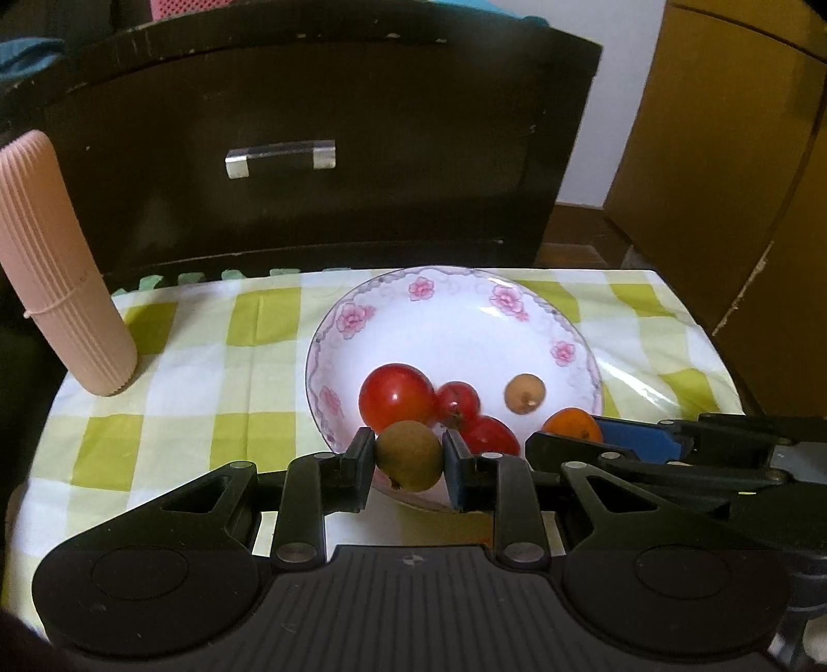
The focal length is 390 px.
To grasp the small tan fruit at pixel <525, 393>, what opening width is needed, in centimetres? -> roughly 2.7 centimetres
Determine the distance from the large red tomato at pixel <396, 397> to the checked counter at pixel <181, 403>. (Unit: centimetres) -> roughly 15.1 centimetres
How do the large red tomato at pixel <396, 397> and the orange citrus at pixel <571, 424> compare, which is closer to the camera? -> the orange citrus
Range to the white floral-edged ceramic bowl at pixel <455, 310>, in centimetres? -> roughly 28.9 centimetres
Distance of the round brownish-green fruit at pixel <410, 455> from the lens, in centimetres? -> roughly 14.0 centimetres
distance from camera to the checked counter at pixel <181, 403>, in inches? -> roughly 9.0 inches
